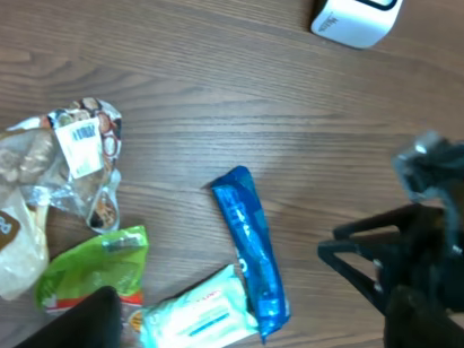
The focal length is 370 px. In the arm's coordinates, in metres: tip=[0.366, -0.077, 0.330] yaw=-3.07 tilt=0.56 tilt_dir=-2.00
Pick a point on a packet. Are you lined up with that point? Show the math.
Packet: pixel (202, 321)
Where the gripper would land: (160, 213)
Gap right in the picture ~ 0.045 m
Gap up in the picture ~ -0.117 m
Picture right, in the arm's axes = (cos(yaw), sin(yaw)) = (cos(-3.07), sin(-3.07)) = (-0.997, -0.072)
Picture up, in the arm's axes = (-sin(yaw), cos(yaw)) = (0.072, -0.997)
Move = gap right * picture right + gap up * picture up = 0.045 * (-0.997, -0.072) + (-0.117) * (0.072, -0.997) = (-0.053, 0.113) m
Goal = tip + move = (0.366, -0.077) + (-0.053, 0.113) = (0.313, 0.036) m
Length of the move = sqrt((-0.053)**2 + 0.113**2) = 0.125 m
Lined up (within 0.02 m)? 0.125 >= 0.02, so no
